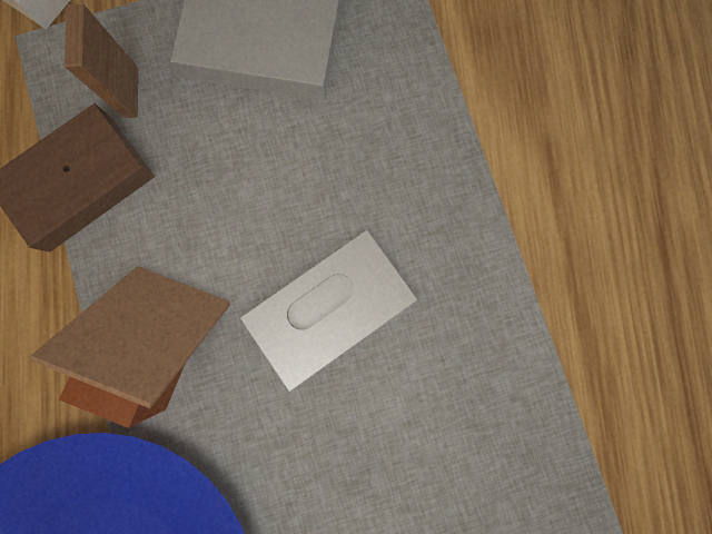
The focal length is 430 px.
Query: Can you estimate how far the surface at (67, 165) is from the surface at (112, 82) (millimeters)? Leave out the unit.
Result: 64
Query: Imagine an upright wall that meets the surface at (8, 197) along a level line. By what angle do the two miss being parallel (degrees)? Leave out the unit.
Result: 90
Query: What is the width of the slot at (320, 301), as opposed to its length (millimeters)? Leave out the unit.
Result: 21
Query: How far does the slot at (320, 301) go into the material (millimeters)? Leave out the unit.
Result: 6
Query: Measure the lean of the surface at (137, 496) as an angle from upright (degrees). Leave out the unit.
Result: 69
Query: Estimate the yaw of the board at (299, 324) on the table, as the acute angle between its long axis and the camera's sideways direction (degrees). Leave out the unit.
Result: 35
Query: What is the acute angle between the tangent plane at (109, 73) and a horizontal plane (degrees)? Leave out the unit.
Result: 90
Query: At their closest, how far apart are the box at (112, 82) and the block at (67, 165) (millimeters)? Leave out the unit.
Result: 7
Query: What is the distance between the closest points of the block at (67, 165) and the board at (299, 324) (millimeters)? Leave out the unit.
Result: 122
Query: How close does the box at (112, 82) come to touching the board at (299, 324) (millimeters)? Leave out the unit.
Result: 168
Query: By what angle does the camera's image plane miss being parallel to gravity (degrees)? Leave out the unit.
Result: 83
